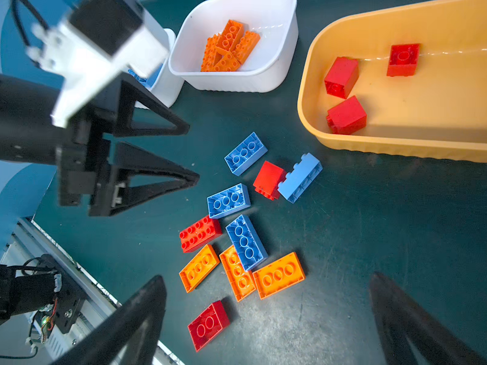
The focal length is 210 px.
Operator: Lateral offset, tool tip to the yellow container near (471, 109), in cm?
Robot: Looks like 25.3 cm right.
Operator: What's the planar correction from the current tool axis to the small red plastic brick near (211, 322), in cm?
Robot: Move 6.8 cm left and 20.8 cm down.
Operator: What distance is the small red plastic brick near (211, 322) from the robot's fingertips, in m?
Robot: It's 0.243 m.
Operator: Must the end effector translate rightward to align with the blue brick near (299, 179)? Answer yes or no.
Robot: Yes.
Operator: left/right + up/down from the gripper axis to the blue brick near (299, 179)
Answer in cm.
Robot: Shift 5.0 cm right and 3.9 cm down.
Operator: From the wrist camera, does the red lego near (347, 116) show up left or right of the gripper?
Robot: Right!
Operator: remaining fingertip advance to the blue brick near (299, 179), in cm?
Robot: Estimated 18.2 cm.
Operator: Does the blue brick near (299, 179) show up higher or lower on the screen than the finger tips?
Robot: In the camera image, the blue brick near (299, 179) appears higher than the finger tips.
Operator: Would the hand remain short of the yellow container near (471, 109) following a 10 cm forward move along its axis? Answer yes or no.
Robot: Yes.
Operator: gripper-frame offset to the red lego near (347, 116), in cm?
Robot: Go 11.5 cm right, 3.2 cm up and 21.6 cm forward.
